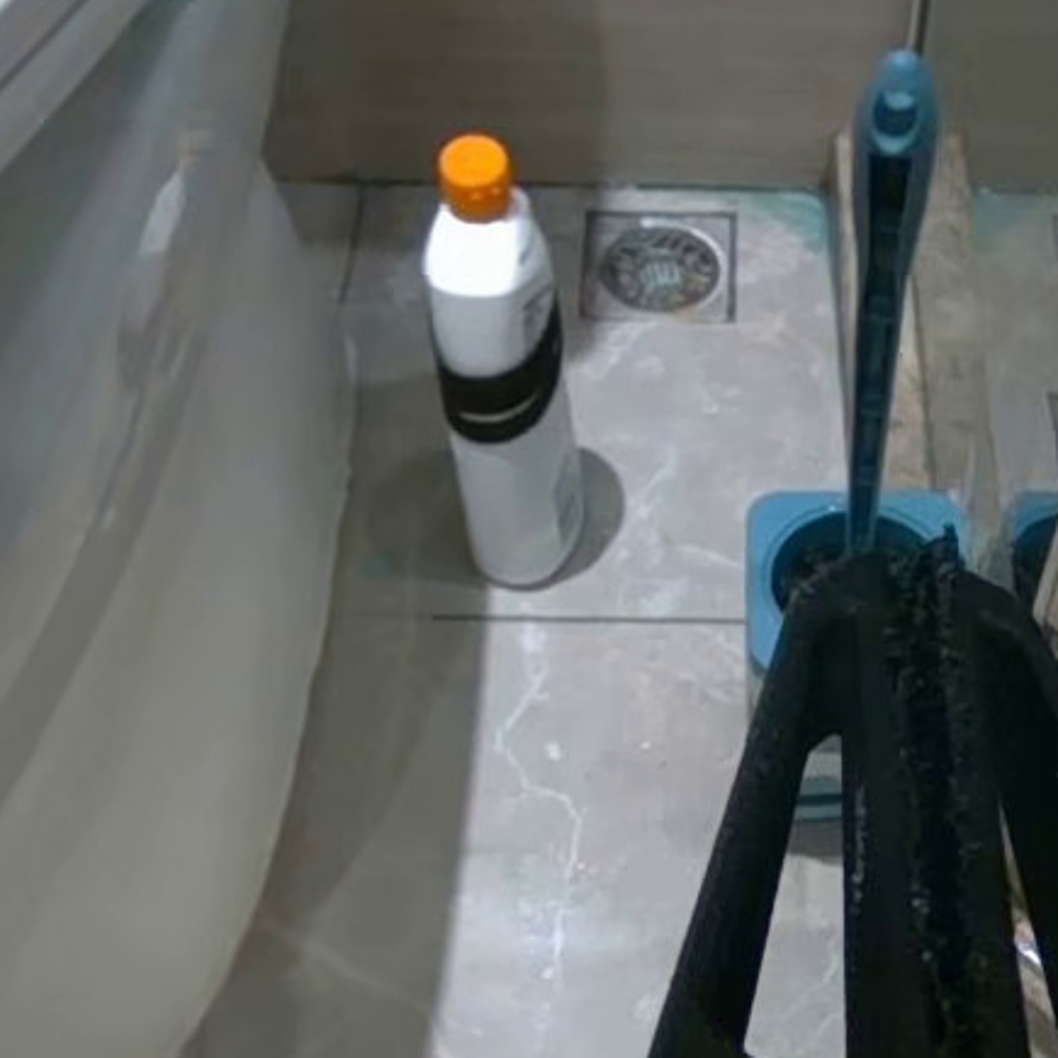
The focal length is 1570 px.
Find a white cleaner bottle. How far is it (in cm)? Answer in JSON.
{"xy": [490, 254], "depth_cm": 68.0}
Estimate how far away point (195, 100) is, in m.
0.49
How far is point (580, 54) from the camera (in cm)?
91.3
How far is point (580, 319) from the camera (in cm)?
93.6
